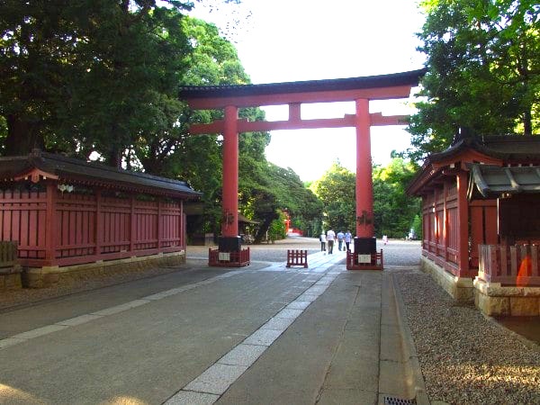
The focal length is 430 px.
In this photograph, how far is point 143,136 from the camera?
70.0 feet

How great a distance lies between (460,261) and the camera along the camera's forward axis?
9.48 m

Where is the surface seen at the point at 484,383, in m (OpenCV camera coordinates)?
(2.24, 1.89, 4.50)

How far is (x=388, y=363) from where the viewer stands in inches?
220

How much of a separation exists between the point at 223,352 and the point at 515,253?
5520 mm

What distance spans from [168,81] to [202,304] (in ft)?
22.7

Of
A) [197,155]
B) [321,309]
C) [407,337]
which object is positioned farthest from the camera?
[197,155]

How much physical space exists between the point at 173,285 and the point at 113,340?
19.6 ft

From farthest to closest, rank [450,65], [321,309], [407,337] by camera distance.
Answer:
[450,65], [321,309], [407,337]

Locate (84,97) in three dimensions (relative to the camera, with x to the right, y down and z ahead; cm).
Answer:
(-523, -295, 1215)

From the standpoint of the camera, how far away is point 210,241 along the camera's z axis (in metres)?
40.5

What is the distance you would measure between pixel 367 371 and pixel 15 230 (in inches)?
429

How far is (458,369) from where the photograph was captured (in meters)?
4.98

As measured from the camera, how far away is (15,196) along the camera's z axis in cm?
1219

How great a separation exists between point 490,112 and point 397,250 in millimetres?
20664

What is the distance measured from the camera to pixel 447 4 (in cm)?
1571

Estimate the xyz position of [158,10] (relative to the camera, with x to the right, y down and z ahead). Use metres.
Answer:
(-3.44, -5.95, 13.36)

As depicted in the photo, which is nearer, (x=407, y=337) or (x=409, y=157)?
(x=407, y=337)

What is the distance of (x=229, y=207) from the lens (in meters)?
18.1

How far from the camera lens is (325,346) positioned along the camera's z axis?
628cm

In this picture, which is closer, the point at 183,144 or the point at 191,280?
the point at 191,280

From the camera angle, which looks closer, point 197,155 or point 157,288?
point 157,288

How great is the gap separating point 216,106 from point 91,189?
23.2 feet
